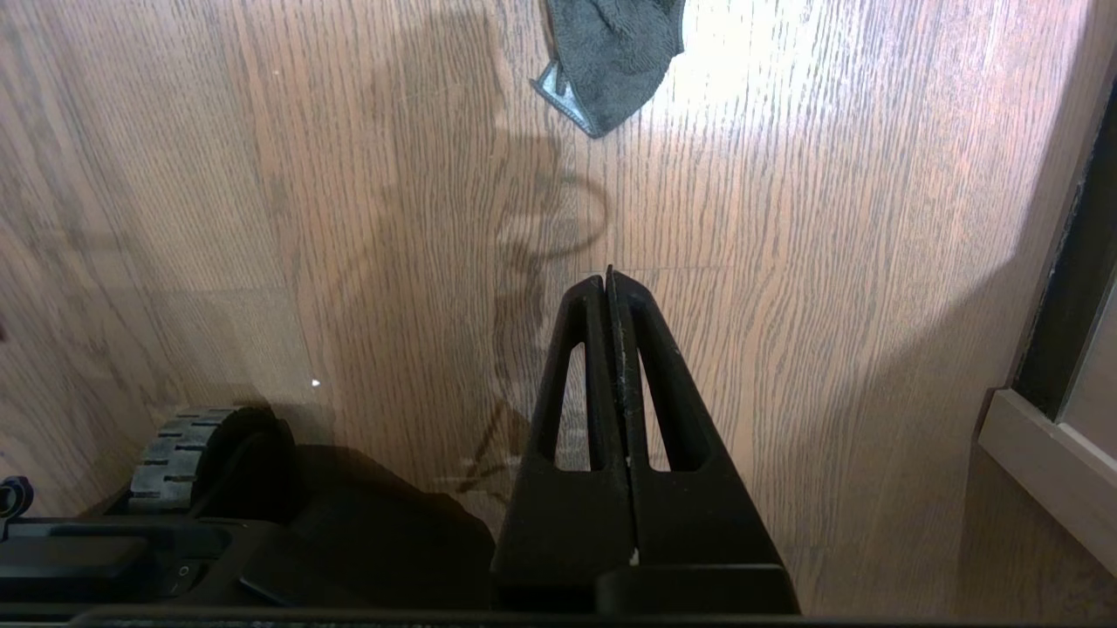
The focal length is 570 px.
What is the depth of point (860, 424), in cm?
52.0
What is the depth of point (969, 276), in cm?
46.1
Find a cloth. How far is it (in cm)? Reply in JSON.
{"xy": [612, 52], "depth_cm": 35.9}
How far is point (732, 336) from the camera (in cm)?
48.7
